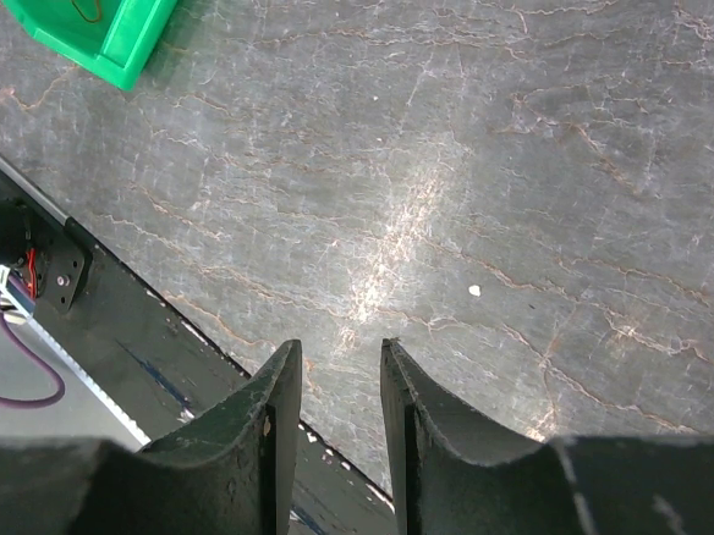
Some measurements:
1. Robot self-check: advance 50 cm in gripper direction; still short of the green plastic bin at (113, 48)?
no
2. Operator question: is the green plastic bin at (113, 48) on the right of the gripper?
no
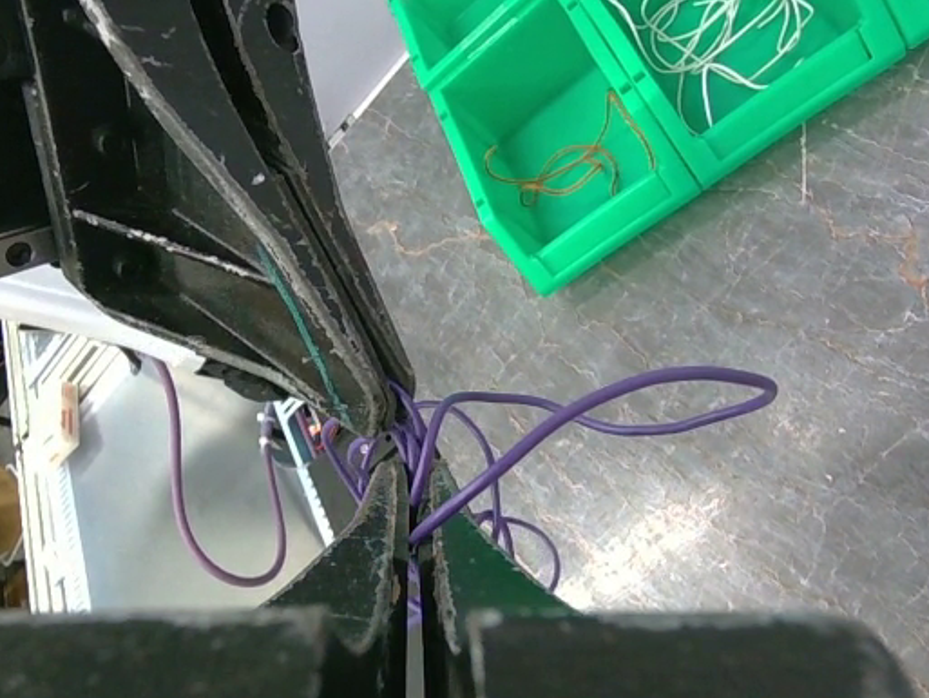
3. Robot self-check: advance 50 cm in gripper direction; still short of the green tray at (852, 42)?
no
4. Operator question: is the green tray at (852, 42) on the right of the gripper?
yes
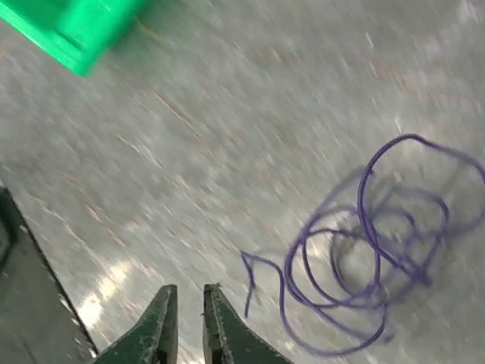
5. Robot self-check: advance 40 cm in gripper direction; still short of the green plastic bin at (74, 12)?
no
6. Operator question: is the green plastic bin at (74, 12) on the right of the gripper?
no
